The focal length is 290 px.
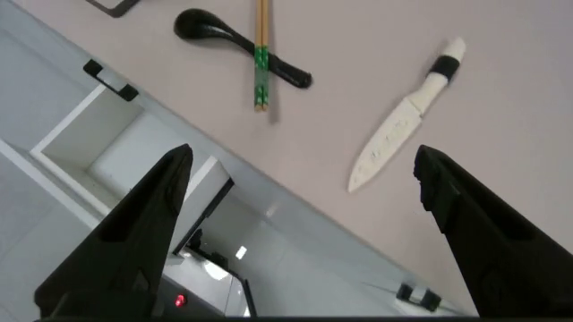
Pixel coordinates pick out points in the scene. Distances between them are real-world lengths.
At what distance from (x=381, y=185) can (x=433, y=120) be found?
0.306 feet

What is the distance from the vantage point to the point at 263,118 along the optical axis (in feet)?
0.969

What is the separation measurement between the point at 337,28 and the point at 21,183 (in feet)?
4.359

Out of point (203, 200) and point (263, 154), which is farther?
point (203, 200)

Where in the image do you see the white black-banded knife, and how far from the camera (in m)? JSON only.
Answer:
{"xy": [394, 141], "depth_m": 0.274}

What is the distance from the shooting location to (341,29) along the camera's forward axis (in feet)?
1.098

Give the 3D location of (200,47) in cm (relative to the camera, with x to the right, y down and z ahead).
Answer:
(-9.4, -12.9, 32.5)

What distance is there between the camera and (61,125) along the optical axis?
60.8 cm

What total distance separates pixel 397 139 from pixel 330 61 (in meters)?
0.115

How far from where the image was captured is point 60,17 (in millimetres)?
342

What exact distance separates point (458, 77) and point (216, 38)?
27.3 cm

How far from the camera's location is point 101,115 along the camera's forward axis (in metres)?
0.667

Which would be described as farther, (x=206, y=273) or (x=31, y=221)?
(x=31, y=221)

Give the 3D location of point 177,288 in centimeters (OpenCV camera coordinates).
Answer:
(-28.2, 34.0, 77.3)

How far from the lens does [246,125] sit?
0.961 ft

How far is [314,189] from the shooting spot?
0.271 meters

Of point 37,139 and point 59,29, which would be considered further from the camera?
point 37,139

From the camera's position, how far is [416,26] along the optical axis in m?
0.337
